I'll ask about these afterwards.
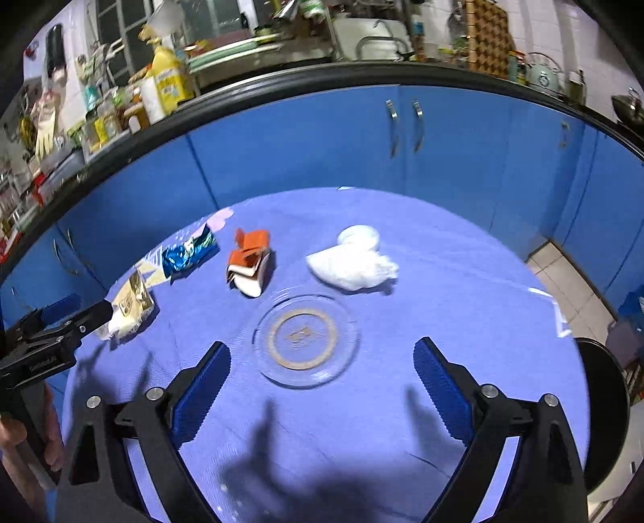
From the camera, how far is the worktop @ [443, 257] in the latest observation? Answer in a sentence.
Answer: It's 8.9 inches away.
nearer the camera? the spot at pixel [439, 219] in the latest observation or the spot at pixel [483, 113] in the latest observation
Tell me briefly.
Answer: The spot at pixel [439, 219] in the latest observation.
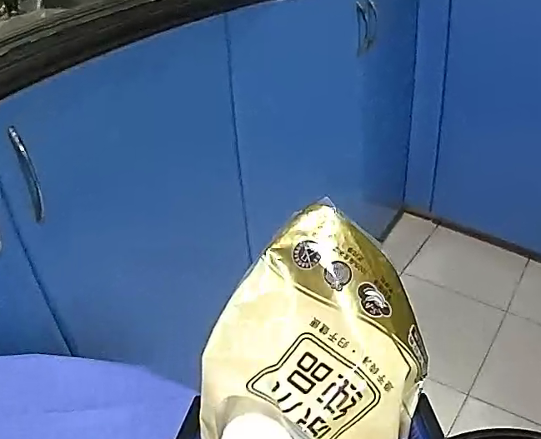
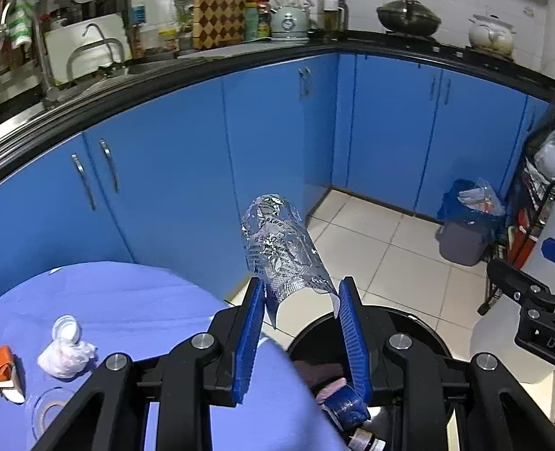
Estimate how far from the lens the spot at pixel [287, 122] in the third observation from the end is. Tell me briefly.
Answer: Estimated at 13.3 inches.
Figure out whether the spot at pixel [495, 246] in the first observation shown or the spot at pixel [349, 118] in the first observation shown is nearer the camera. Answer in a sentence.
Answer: The nearer one is the spot at pixel [495, 246] in the first observation shown.
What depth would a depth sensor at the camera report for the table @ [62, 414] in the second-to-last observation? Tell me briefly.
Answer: 12.2 inches or so.
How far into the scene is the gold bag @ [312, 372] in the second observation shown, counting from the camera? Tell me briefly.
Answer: About 3.7 inches.
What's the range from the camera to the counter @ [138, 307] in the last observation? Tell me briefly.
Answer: Roughly 11.9 inches.
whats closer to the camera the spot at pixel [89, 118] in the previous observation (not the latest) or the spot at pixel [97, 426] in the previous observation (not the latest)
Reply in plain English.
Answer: Closer: the spot at pixel [97, 426] in the previous observation (not the latest)
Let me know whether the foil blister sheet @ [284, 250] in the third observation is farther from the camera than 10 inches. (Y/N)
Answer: N.
